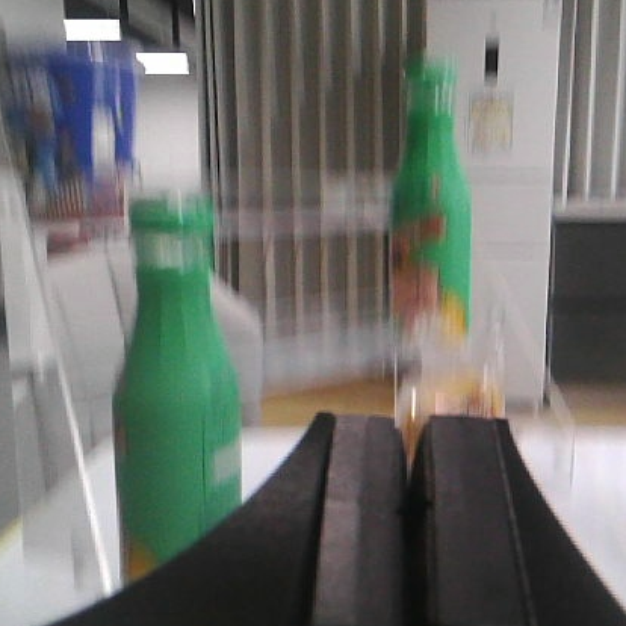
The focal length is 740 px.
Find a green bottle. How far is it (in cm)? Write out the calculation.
Pixel: (177, 395)
Edges: (117, 389), (238, 389)
Apparent span = 238 − 117 = 121 px
Actual span ≈ 6.0 cm
Depth = focal length × actual span / apparent span = 740 × 6.0 / 121 = 36.7 cm
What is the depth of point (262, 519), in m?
0.085
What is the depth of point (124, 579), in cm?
39.5
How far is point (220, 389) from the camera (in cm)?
38.9
